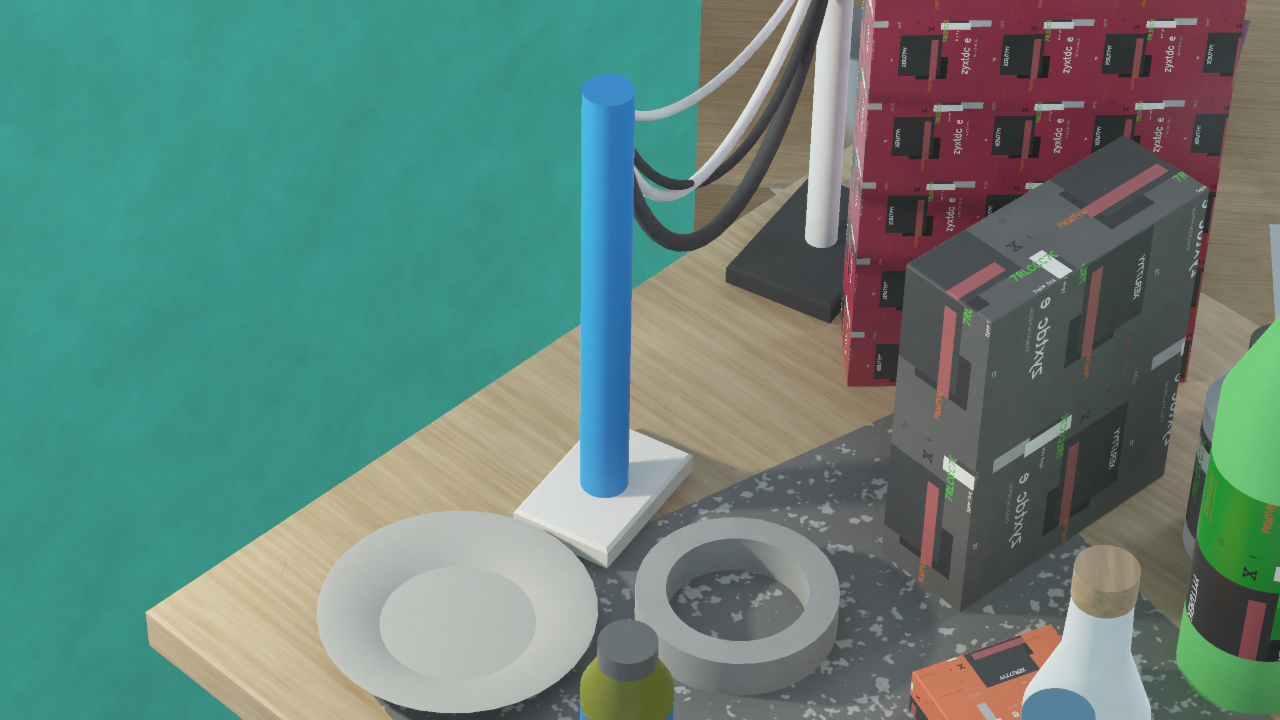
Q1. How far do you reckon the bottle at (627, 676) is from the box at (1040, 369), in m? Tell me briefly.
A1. My estimate is 0.27 metres.

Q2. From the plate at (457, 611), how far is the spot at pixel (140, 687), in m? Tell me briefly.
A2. Roughly 0.41 metres in a straight line.

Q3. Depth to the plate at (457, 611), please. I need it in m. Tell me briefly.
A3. The camera is 1.86 metres from the plate at (457, 611).

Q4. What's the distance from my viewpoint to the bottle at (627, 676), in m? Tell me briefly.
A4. 1.71 metres, roughly.

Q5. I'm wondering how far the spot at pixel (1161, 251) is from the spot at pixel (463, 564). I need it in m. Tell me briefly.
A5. Somewhere around 0.41 metres.

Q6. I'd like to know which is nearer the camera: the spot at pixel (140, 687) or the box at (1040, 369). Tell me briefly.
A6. The box at (1040, 369) is closer to the camera.

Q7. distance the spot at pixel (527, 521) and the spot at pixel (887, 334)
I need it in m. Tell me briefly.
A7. The distance is about 0.24 metres.

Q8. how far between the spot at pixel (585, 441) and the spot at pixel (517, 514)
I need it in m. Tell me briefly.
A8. Best guess: 0.06 metres.

